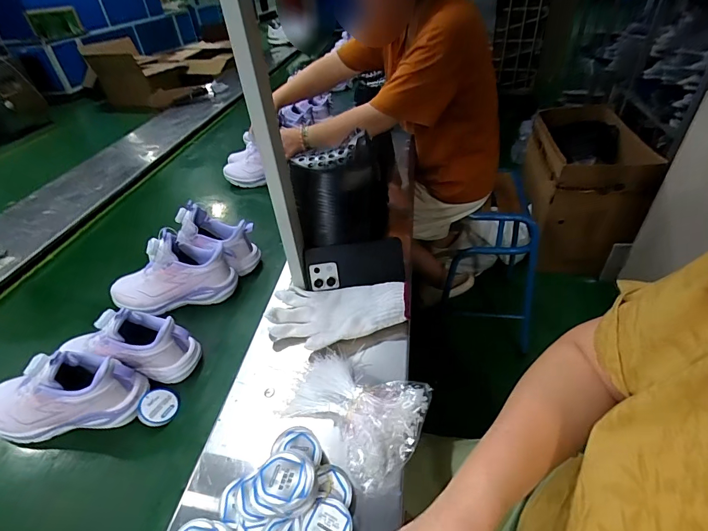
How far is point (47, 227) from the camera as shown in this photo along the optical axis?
0.87 m

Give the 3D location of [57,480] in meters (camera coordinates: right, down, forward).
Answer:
(-0.361, 0.262, 0.456)

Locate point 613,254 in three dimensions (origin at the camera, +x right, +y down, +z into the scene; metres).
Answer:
(1.035, -0.045, 1.490)

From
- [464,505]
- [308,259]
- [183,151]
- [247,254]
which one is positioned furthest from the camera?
[183,151]

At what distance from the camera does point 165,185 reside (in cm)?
110.7

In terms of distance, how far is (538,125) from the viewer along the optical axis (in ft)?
5.84

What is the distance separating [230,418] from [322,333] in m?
0.16

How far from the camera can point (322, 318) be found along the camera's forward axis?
0.57m

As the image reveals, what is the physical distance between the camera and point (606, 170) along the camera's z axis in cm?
136.5

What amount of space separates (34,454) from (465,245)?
138.2 cm

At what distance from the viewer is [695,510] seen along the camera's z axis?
0.21 metres

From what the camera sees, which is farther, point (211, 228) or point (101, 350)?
point (211, 228)

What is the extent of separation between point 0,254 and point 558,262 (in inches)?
70.02

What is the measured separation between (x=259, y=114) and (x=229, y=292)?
0.33m

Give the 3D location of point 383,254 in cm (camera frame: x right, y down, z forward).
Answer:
(4.9, -1.8, 62.3)

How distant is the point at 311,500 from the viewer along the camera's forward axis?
360 mm

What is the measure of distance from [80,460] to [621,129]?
1963mm

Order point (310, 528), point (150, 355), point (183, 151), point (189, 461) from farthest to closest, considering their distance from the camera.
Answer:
point (183, 151) → point (150, 355) → point (189, 461) → point (310, 528)

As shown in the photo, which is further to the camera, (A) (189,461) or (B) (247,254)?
(B) (247,254)

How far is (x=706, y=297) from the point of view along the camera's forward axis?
0.752 ft

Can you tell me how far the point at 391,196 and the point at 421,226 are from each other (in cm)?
14.4

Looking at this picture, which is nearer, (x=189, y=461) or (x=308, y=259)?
(x=189, y=461)

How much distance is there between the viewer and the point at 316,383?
47.4 cm
